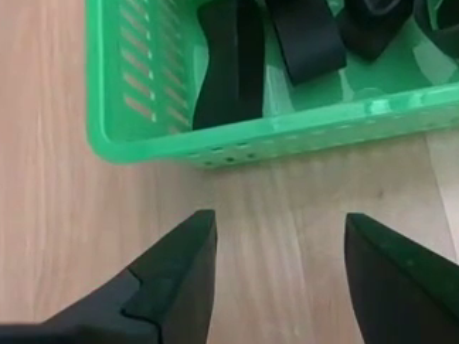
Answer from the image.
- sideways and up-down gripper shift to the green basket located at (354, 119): 0.5 inches to the right, 1.1 inches up
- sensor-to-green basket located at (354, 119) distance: 3.9 inches
